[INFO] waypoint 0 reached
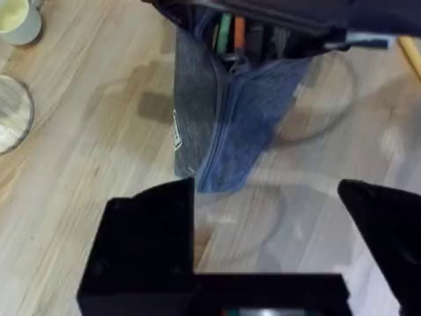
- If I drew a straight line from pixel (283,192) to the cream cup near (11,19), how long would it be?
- about 0.383 meters
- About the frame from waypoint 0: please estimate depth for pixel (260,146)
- about 0.334 meters
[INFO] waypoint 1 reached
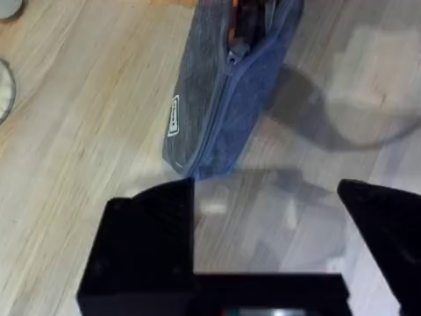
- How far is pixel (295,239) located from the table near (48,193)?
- about 0.265 meters
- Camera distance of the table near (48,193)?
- about 0.337 meters
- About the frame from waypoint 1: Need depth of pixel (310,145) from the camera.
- about 0.339 meters
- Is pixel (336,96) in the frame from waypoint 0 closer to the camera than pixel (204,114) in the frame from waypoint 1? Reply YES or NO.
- NO
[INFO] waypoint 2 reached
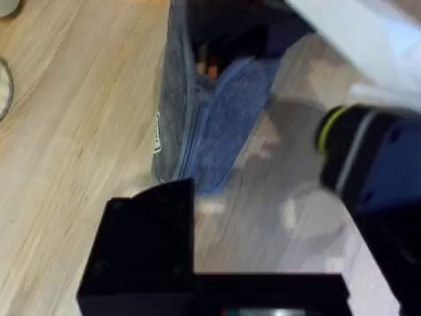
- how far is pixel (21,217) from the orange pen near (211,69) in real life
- about 0.252 meters
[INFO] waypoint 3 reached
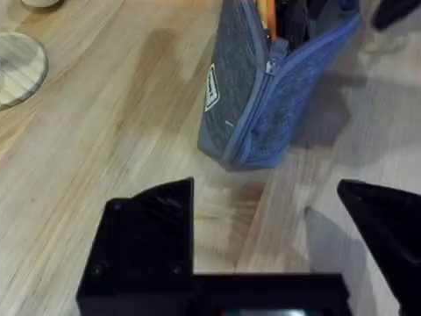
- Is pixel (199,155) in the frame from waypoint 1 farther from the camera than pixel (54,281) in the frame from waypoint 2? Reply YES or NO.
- NO
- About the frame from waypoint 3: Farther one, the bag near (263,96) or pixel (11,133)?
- pixel (11,133)
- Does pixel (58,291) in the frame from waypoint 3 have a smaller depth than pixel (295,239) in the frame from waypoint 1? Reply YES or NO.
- YES
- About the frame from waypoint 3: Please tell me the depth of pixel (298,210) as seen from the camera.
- about 0.271 meters
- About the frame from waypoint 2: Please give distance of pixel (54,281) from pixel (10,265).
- about 0.051 meters
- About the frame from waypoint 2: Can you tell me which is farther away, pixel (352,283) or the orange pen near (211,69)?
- pixel (352,283)
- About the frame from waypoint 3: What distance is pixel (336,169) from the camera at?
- about 0.290 meters
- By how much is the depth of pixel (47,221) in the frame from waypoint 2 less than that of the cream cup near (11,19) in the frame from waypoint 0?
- 0.050 meters
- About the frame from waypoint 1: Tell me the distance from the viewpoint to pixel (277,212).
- about 0.330 meters
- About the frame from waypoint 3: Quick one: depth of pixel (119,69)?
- about 0.333 meters
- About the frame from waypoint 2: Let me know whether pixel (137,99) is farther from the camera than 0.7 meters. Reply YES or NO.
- NO
